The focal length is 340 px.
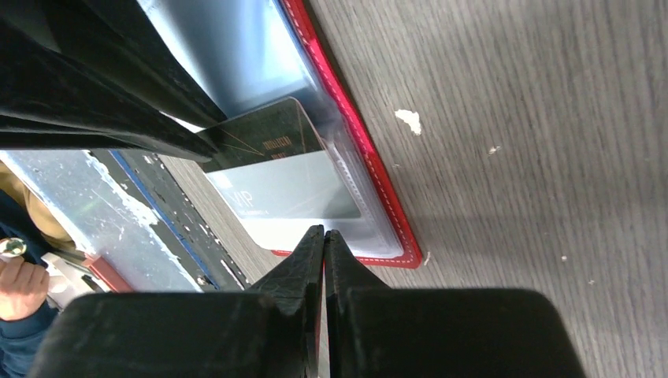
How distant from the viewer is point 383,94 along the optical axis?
0.112m

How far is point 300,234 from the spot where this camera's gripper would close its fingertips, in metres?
0.021

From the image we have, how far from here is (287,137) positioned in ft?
0.415

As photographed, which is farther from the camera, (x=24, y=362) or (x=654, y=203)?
(x=24, y=362)

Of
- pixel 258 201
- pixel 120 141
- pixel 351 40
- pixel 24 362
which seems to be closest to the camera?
pixel 351 40

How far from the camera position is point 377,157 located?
0.417 ft

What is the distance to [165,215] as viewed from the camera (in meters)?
0.297

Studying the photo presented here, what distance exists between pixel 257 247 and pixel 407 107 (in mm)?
160

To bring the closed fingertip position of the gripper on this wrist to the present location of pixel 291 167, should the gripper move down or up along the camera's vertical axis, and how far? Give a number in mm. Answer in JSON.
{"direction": "up", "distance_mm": 28}

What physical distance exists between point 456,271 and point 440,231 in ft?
0.070

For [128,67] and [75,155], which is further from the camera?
[75,155]

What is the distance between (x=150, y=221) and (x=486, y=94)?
315mm

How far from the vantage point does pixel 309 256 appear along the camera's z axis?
106mm

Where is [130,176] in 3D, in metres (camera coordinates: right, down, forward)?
(-0.164, -0.014, 0.279)

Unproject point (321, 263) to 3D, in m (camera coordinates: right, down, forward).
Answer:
(-0.003, 0.022, 0.109)

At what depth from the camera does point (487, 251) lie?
12.7cm

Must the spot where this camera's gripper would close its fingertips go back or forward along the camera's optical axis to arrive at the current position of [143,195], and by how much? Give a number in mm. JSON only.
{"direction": "forward", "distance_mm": 138}

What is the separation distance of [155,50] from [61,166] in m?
0.369

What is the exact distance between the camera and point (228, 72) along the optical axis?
130mm

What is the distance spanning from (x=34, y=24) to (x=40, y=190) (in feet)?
1.945

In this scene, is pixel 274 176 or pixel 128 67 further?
pixel 274 176

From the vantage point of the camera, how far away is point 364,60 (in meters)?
0.108

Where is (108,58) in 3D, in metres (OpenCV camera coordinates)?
(-0.068, -0.041, 0.103)

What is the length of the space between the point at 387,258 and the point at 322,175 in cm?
5.2

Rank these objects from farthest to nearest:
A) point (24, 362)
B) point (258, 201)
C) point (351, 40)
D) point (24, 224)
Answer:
point (24, 224), point (24, 362), point (258, 201), point (351, 40)

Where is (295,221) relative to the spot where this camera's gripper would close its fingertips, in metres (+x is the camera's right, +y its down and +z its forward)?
(-0.013, -0.005, 0.012)

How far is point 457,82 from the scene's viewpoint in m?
0.096
